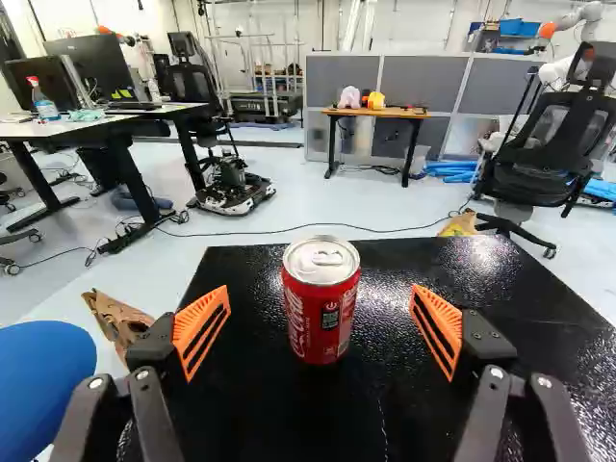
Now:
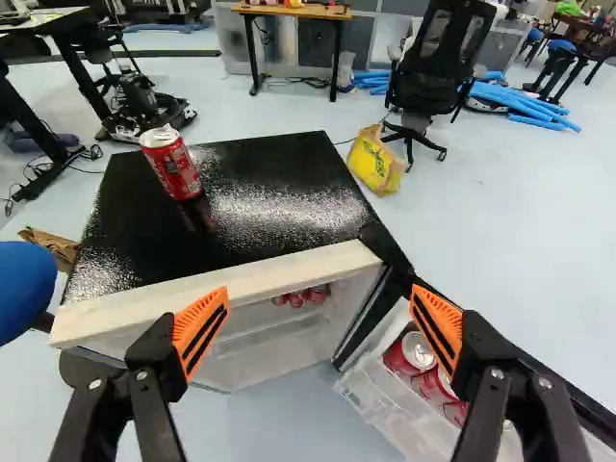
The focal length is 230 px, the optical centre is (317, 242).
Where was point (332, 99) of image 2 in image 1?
[404, 185]
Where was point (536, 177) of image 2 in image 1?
out of view
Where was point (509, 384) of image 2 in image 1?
on the gripper
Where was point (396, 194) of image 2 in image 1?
hidden
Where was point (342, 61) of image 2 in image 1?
[416, 152]
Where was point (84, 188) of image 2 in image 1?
[163, 250]
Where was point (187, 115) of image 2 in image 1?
[267, 191]
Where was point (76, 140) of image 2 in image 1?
[170, 204]
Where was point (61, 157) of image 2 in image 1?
[152, 219]
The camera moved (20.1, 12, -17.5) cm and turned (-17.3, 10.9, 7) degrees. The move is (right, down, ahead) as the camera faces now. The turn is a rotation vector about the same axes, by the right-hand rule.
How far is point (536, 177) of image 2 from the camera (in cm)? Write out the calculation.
Same point in image 1: out of view, so can't triangulate
Depth by eye ~ 189.5 cm
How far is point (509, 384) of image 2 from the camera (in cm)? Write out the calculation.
Same point in image 1: it moves with the camera, so can't triangulate
Depth by eye ~ 9.9 cm
